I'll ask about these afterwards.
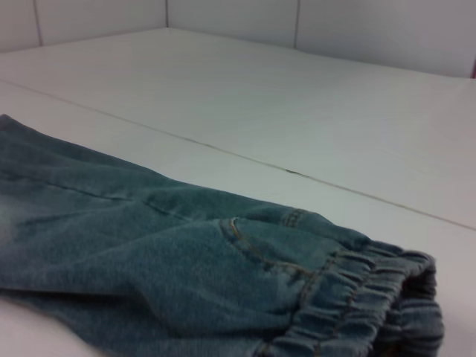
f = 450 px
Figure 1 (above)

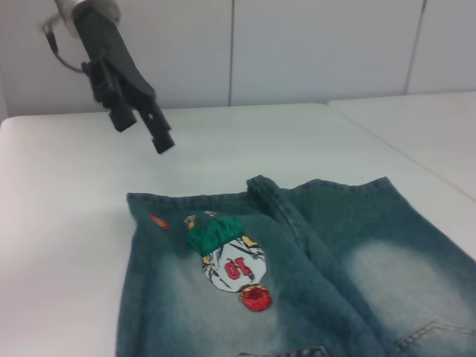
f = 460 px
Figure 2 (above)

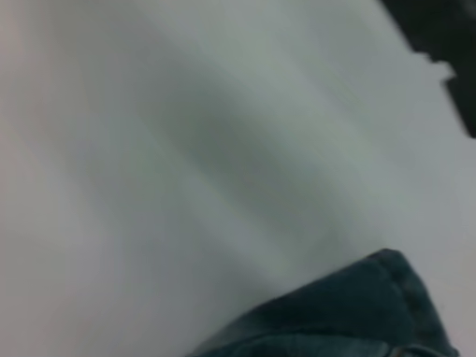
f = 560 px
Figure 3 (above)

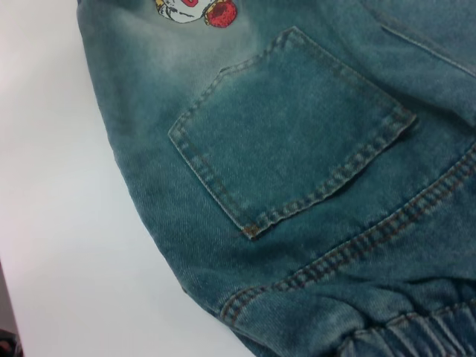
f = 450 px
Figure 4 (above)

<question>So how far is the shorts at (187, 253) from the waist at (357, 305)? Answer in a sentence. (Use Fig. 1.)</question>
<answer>My estimate is 98 millimetres.</answer>
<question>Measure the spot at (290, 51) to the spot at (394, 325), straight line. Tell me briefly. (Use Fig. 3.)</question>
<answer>Looks like 163 millimetres.</answer>
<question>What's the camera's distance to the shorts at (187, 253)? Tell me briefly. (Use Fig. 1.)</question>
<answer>Roughly 261 millimetres.</answer>
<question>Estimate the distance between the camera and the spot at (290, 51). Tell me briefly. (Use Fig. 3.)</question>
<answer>Estimated at 334 millimetres.</answer>
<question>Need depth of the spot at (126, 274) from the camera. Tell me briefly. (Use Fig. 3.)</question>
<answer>233 millimetres or so.</answer>
